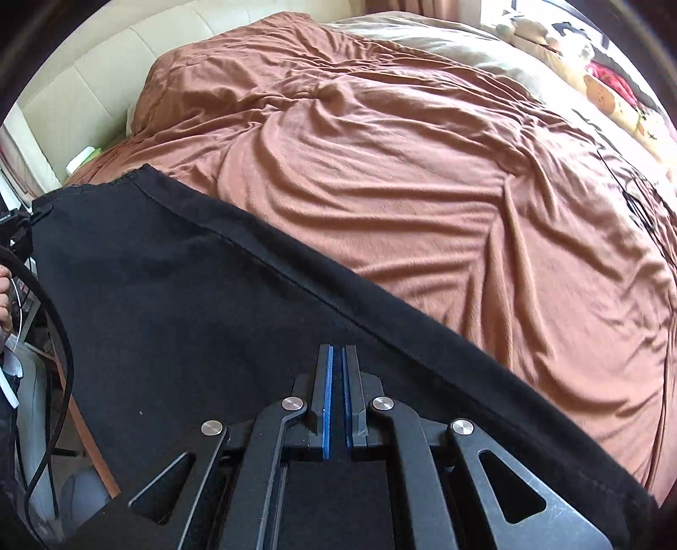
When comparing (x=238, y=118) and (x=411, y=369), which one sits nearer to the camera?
(x=411, y=369)

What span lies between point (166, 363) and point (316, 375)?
0.147m

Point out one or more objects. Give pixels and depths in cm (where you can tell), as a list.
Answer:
- pants (177, 296): 19.8 cm
- brown bedspread (423, 177)

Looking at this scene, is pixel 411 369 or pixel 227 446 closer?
pixel 227 446

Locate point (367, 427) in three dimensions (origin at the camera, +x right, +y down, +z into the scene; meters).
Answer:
(0.010, 0.042, 0.073)

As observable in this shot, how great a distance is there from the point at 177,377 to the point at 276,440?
0.149m

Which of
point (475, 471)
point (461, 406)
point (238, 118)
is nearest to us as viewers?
point (475, 471)

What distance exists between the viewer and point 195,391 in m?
0.164

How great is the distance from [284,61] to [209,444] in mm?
630

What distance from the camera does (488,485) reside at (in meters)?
0.042

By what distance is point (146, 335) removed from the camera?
0.178 metres

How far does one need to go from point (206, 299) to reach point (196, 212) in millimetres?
100

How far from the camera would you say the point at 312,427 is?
0.236ft

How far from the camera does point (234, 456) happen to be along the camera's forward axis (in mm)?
61

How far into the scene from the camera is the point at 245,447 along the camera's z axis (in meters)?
0.062

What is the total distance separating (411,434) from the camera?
6.4 cm

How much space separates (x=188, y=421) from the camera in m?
0.152

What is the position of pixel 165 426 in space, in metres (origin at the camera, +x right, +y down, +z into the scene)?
(-0.124, 0.101, 0.147)
